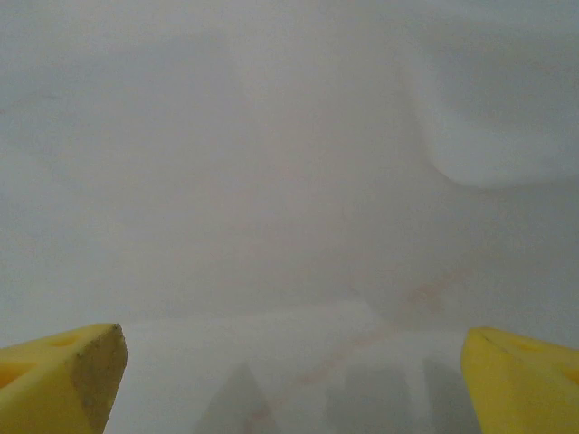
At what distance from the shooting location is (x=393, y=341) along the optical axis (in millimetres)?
127

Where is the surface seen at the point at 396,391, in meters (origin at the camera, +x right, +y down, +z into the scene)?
(0.037, 0.059, 0.120)

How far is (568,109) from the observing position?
155 millimetres

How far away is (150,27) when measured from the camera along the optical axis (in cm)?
24.7

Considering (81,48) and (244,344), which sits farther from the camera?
(81,48)

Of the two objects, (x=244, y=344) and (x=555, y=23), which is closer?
(x=244, y=344)

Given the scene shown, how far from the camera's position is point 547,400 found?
0.065 meters

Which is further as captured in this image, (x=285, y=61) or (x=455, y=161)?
(x=285, y=61)

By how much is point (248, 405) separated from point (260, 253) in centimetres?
5.8

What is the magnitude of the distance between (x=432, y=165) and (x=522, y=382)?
0.103 metres

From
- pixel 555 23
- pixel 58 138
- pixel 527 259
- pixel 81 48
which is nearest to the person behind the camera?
pixel 527 259

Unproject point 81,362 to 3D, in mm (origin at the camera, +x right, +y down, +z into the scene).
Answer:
(-45, 32, 77)

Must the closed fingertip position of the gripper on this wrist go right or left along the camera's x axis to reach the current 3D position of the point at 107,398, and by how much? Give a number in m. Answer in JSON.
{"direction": "left", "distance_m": 0.047}

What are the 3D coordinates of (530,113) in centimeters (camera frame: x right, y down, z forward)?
(10.9, -4.7, 15.8)

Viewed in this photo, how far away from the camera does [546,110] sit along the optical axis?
0.515 feet

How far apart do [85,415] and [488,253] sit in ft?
0.451

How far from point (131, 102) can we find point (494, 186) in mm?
200

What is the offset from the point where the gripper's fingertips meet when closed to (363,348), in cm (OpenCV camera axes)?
(2.6, 1.4, 3.4)

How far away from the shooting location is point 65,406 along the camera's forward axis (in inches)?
2.84

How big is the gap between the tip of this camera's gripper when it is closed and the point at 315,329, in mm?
42

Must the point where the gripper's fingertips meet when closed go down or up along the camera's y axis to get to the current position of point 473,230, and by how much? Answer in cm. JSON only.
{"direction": "up", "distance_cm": 2.8}

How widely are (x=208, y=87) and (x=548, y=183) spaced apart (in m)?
0.176

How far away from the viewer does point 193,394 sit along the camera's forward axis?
131 millimetres

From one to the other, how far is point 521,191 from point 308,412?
119 mm

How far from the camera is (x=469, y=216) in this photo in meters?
0.142

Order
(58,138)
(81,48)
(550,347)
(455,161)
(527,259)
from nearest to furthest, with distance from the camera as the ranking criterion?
(550,347), (527,259), (455,161), (58,138), (81,48)

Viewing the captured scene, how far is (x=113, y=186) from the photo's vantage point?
18.6cm
